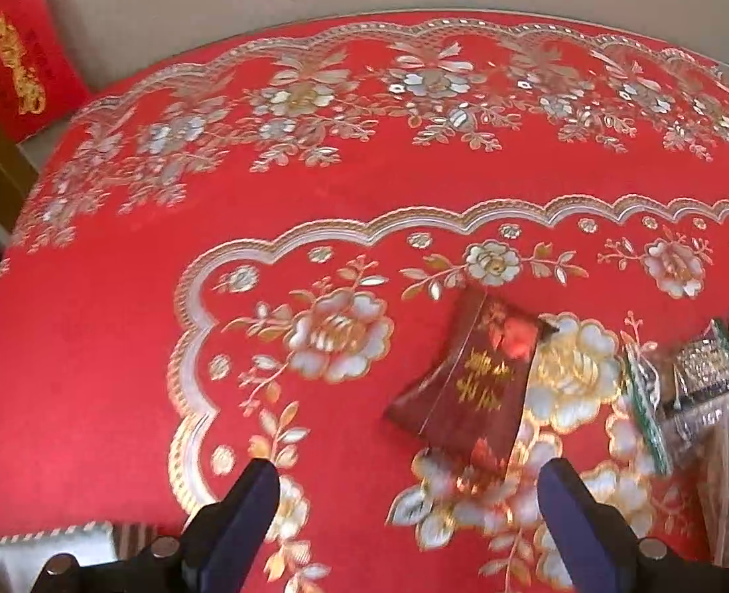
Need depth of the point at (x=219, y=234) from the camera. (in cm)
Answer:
The point at (x=219, y=234) sits about 22.4 cm away.
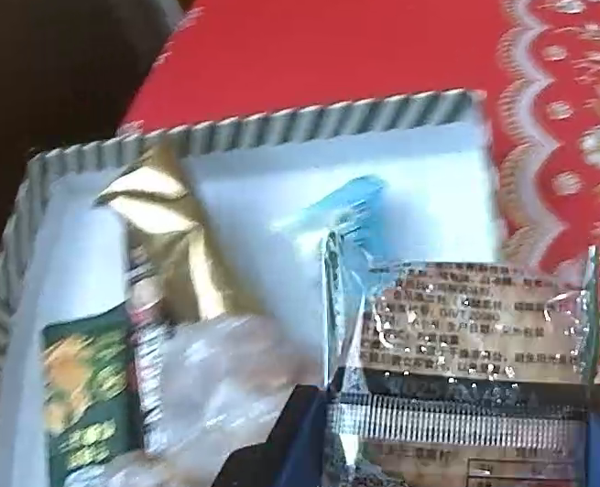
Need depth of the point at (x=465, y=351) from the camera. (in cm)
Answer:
The point at (x=465, y=351) sits about 10.2 cm away.
